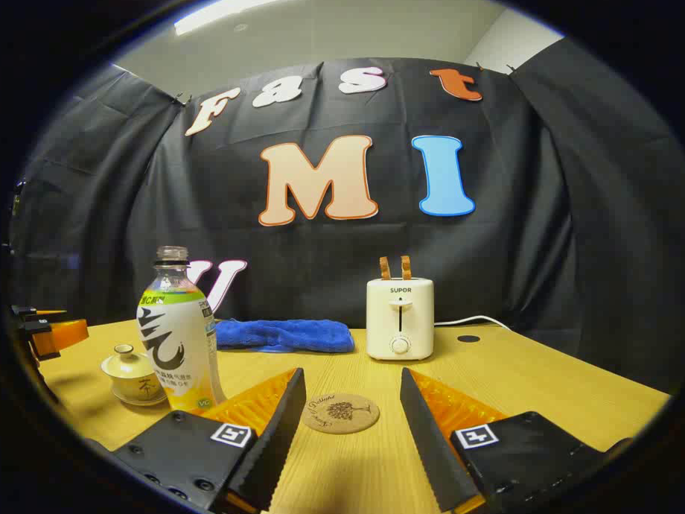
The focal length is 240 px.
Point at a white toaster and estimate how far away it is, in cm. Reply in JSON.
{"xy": [400, 299], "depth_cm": 40.7}
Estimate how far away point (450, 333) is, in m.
0.589
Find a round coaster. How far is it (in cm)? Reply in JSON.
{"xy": [337, 413], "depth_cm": 24.7}
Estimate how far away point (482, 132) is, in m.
0.582
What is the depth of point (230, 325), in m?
0.517
